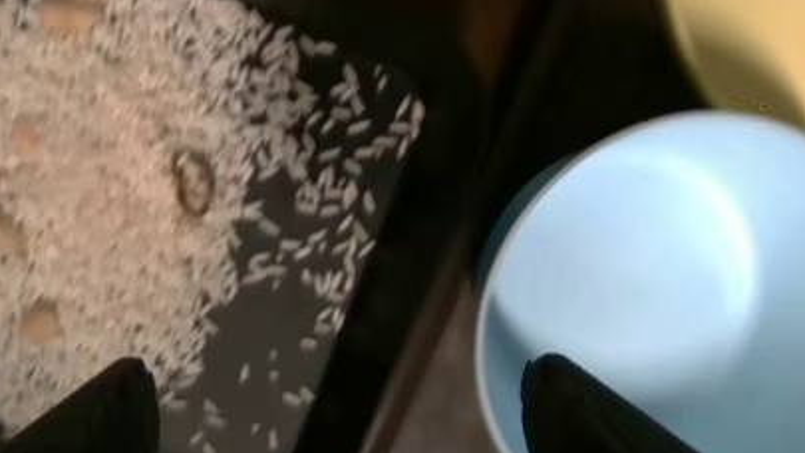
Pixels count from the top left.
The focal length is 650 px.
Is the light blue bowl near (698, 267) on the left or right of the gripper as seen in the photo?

right

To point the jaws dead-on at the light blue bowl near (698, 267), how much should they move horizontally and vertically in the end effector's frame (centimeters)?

right 12.2 and down 5.4

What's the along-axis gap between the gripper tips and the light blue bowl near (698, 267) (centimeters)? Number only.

10.7

